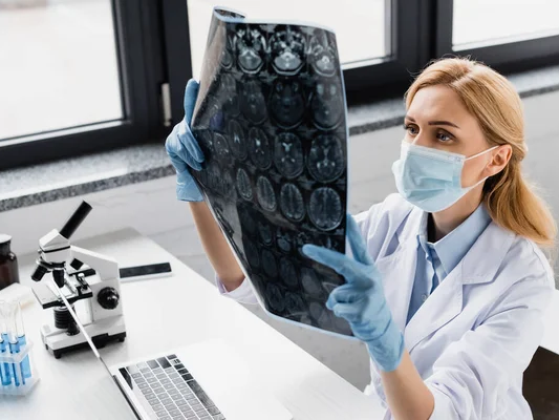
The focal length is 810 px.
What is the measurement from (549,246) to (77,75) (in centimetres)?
136

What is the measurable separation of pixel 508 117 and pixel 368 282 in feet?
1.94

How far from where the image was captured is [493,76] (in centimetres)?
149

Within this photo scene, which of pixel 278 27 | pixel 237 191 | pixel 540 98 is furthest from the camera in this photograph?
pixel 540 98

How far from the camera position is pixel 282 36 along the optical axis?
89 cm

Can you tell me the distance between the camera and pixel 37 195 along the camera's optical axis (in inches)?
79.0

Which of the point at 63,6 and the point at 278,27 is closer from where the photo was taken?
the point at 278,27

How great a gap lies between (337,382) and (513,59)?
1.89m

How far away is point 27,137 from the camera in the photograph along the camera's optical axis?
7.28 ft

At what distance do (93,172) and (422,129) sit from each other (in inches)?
39.6

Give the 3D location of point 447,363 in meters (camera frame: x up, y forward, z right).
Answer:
(-0.26, 1.35, 0.28)

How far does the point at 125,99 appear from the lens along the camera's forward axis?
2.31m

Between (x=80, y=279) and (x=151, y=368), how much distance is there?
0.82 feet

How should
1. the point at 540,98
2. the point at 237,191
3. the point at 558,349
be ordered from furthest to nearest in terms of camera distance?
the point at 540,98 > the point at 558,349 > the point at 237,191

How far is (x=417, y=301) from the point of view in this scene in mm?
1597

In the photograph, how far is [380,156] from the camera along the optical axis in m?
2.49

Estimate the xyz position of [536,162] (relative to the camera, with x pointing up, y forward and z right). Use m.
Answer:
(0.17, 2.84, 0.91)

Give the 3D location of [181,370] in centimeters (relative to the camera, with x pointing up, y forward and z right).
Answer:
(-29, 147, -18)

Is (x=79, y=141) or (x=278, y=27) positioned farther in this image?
(x=79, y=141)

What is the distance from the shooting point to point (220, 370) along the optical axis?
1.47m

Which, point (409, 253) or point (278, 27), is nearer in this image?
point (278, 27)

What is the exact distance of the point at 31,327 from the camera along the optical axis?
1656 millimetres

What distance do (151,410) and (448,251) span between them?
624 mm
